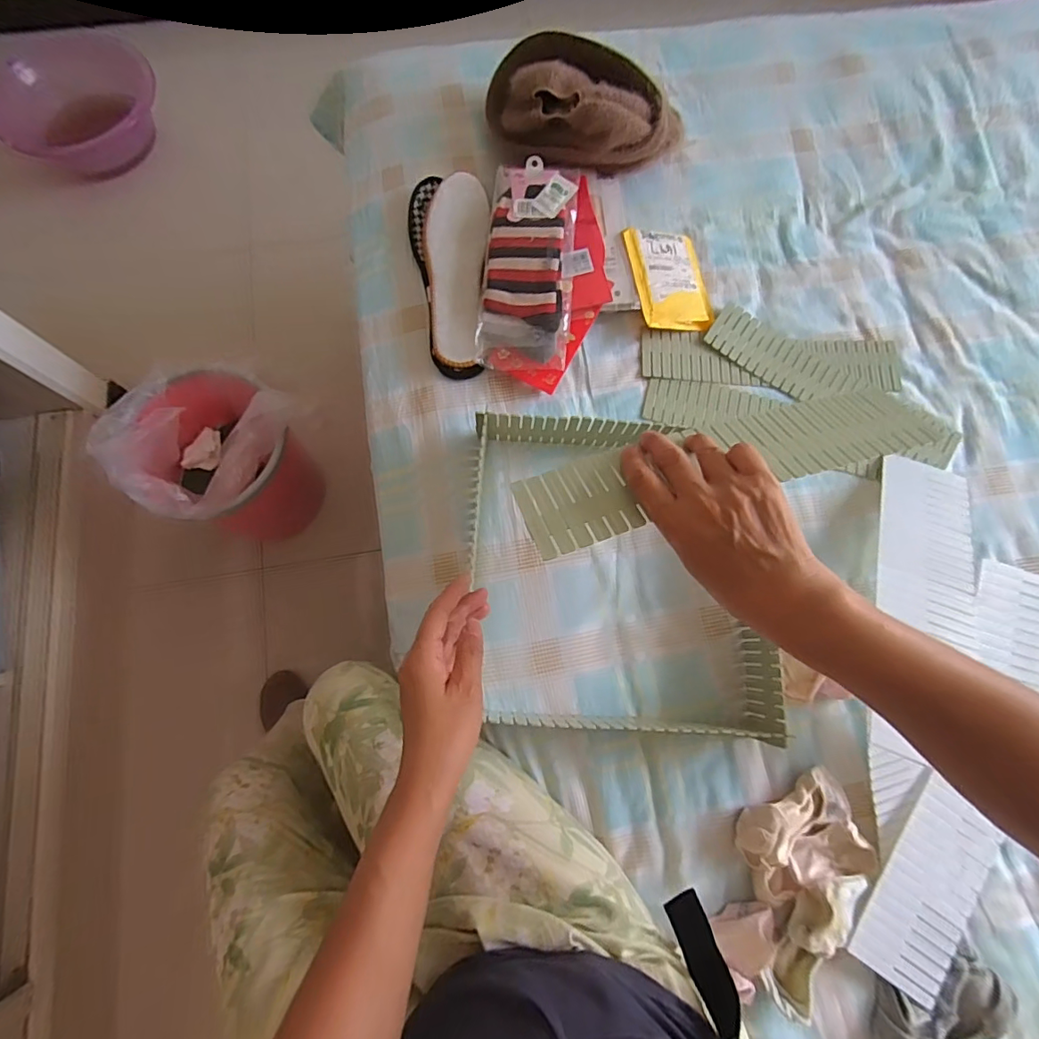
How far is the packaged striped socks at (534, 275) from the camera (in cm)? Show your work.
Edges: (540, 160), (513, 367)
Actual size: about 24.3 cm
Size in pixels = sqrt((540 - 513)^2 + (367 - 160)^2) = 209 px
Focal length: about 510 px
Distance = focal length * actual size / size in pixels = 510 * 24.3 / 209 = 59.3 cm
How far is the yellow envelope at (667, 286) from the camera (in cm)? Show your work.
Edges: (655, 232), (680, 331)
Actual size: about 12.7 cm
Size in pixels = sqrt((680 - 655)^2 + (331 - 232)^2) = 102 px
Distance = focal length * actual size / size in pixels = 510 * 12.7 / 102 = 63.5 cm
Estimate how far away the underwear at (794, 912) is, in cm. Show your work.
Edges: (833, 781), (741, 1000)
Actual size: about 22.3 cm
Size in pixels = sqrt((833 - 741)^2 + (1000 - 781)^2) = 238 px
Distance = focal length * actual size / size in pixels = 510 * 22.3 / 238 = 47.8 cm
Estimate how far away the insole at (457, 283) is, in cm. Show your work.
Edges: (461, 172), (445, 365)
Actual size: about 23.2 cm
Size in pixels = sqrt((461 - 445)^2 + (365 - 172)^2) = 194 px
Distance = focal length * actual size / size in pixels = 510 * 23.2 / 194 = 61.0 cm
